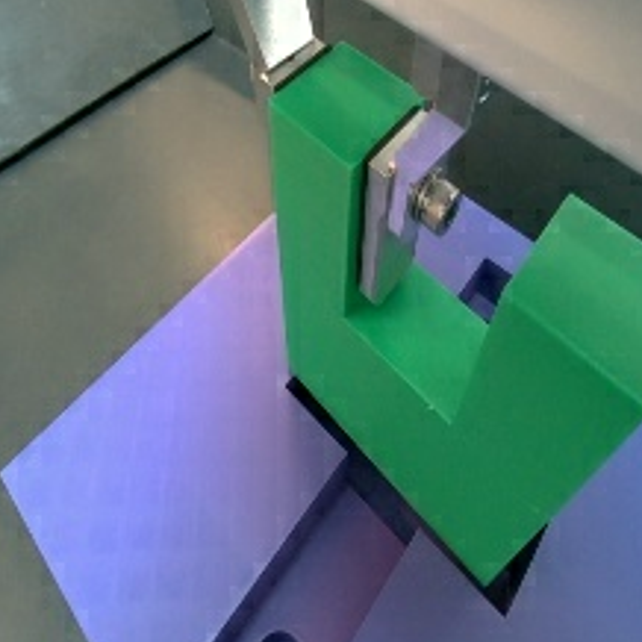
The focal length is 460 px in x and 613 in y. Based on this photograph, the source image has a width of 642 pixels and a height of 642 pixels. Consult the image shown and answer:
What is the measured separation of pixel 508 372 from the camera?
0.105m

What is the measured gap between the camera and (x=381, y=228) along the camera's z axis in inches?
4.80

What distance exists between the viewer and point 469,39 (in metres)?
0.073

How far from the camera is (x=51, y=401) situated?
10.02 inches

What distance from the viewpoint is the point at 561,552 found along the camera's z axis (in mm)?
164

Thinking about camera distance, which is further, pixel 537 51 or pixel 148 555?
pixel 148 555

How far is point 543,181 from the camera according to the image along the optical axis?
1.001ft

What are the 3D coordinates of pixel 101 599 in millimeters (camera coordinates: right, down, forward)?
(-76, 72, 156)

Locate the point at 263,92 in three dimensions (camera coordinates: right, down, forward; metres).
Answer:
(-0.016, -0.048, 0.130)

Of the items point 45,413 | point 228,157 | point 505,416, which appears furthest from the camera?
point 228,157

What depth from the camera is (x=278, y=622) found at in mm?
172

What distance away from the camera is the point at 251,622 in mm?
171

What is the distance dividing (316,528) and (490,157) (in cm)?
23.8

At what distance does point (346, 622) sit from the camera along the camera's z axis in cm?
17.2

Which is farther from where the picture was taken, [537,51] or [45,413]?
[45,413]

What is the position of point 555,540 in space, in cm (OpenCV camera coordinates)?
(8.5, 6.0, 16.6)

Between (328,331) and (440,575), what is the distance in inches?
2.97

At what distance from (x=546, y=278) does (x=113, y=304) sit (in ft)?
0.857

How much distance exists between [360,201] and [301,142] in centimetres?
1.9

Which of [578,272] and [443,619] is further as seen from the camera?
[443,619]

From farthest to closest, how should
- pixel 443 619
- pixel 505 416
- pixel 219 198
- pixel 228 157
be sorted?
pixel 228 157 → pixel 219 198 → pixel 443 619 → pixel 505 416

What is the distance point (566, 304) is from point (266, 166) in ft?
0.943

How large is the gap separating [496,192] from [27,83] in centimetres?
37.0
